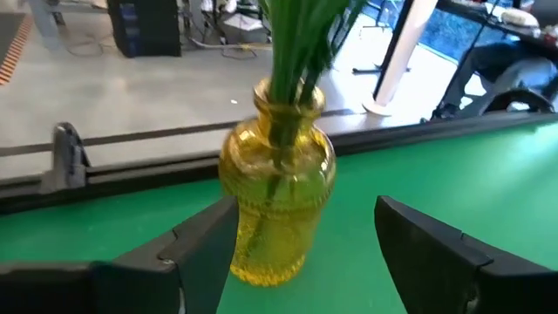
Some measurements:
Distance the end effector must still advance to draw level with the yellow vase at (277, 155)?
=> 0.035 m
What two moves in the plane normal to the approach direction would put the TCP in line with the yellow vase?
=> Left by 0.012 m; up by 0.010 m
